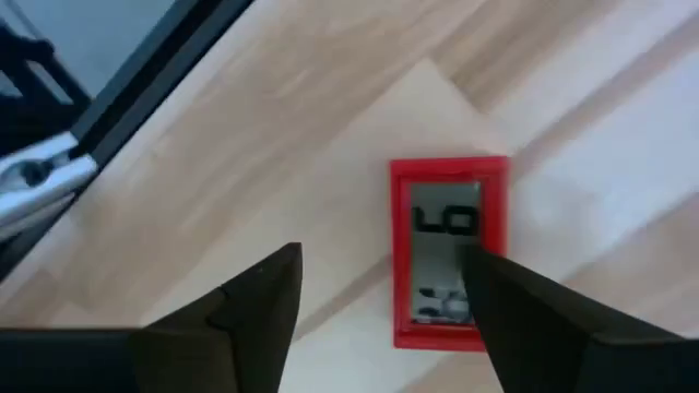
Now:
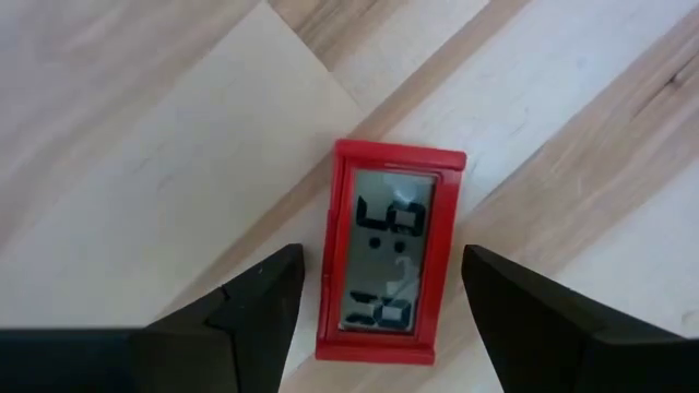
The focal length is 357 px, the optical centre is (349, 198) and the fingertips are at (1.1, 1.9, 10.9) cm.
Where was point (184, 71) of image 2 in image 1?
[348, 120]
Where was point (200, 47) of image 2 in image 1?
[366, 99]
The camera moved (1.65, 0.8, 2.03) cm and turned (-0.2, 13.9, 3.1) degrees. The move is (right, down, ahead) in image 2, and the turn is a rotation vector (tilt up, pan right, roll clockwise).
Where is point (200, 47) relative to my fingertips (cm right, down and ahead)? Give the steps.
Same point in image 1: (366, 99)
Lens distortion: small
With the camera's turn undone = (366, 99) rotated by (0.2, -13.9, -3.1) degrees = (273, 97)
Parallax in x = 273 - 200 = 73 px
Pixels from centre = 273 - 349 = -76 px
Depth = (focal length × move right - pixels from centre × move ahead) / parallax = (357 × 1.65 - (-76) × 2.03) / 73 = (589.05 - (-154.28)) / 73 = 743.33 / 73 = 10.2 cm
Right of the camera = (x - centre x) × depth / focal length = (200 - 349) × 10.2 / 357 = -4.3 cm
Down from the camera = (y - centre y) × depth / focal length = (47 - 198) × 10.2 / 357 = -4.3 cm
From the fingertips = (right, down, depth) - fingertips = (-4.3, -4.3, 10.2) - (1.1, 1.9, 10.9) = (-5.4, -6.2, -0.7) cm
Between the fingers? no
